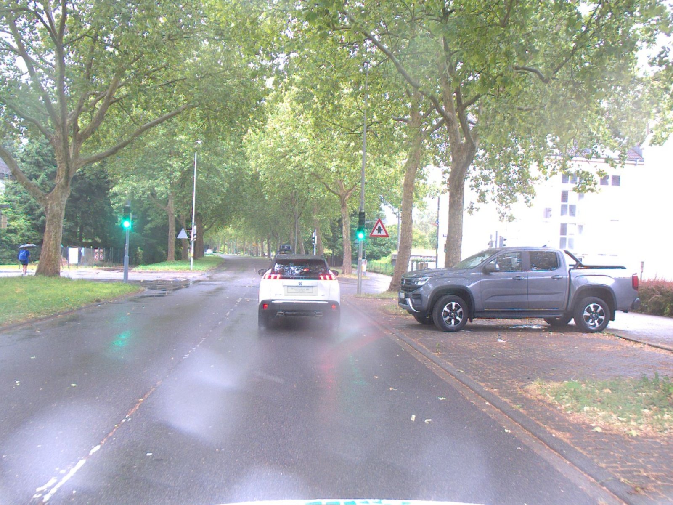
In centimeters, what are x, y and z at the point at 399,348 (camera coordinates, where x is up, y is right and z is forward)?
(-155, 107, 1160)

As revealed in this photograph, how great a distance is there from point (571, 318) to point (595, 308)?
1656mm

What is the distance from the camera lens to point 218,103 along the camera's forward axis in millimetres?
27513

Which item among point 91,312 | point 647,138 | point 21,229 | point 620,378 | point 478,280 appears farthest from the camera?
point 21,229

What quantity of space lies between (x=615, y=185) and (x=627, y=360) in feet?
161

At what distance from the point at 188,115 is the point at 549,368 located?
88.9 ft

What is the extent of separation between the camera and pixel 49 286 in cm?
2208

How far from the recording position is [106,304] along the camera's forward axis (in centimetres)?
1991

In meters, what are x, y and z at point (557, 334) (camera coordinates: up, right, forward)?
(-1.65, 4.70, 14.53)

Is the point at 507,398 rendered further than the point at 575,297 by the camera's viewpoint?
No

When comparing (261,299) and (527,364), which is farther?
(261,299)

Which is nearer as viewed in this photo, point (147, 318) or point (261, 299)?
point (261, 299)

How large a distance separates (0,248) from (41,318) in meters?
40.6

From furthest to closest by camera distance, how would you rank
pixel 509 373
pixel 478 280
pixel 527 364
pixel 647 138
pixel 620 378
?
1. pixel 647 138
2. pixel 478 280
3. pixel 527 364
4. pixel 509 373
5. pixel 620 378

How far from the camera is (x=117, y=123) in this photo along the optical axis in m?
36.3

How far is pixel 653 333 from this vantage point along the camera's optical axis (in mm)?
14526

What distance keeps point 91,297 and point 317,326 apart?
28.2 feet

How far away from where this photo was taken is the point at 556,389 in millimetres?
7737

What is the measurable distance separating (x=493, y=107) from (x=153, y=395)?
1322 centimetres

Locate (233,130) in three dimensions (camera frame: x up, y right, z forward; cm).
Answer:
(579, -515, 3378)

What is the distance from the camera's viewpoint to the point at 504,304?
14.8m

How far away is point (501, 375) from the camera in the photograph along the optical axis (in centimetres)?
902

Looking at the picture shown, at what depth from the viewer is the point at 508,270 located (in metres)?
15.0
